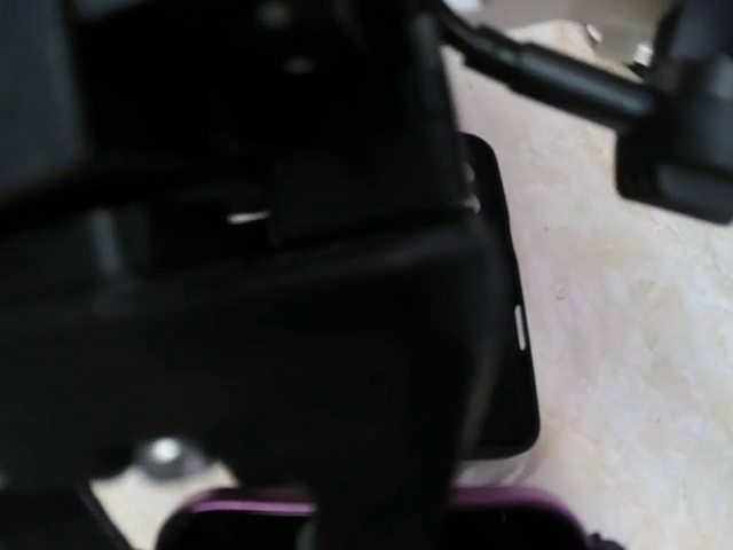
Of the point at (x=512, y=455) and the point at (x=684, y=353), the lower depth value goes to the point at (x=512, y=455).
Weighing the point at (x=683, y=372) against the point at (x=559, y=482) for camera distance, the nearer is the point at (x=559, y=482).
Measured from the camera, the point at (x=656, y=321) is 10.8 inches away.
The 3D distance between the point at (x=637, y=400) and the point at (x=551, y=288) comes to 2.6 inches.
